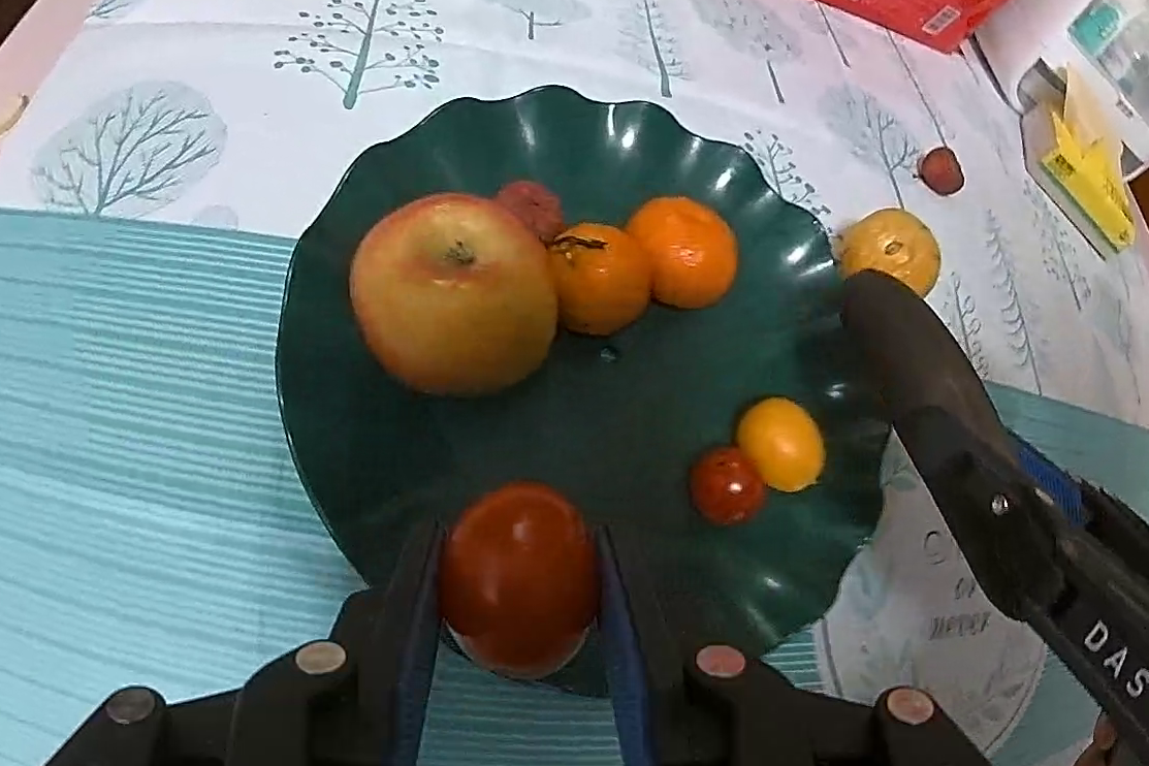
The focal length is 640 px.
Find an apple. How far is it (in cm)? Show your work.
Location: (452, 291)
Endpoints: (351, 306), (556, 284)
Apparent size = sqrt((556 - 351)^2 + (306 - 284)^2) = 206 px
True size ≈ 6.1 cm
Depth = focal length * true size / apparent size = 640 * 6.1 / 206 = 19.0 cm
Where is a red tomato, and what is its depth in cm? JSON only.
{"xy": [520, 574], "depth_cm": 10.1}
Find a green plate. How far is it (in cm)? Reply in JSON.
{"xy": [616, 146], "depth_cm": 26.7}
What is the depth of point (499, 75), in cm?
29.2
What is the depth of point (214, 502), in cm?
19.7
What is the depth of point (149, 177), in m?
0.23
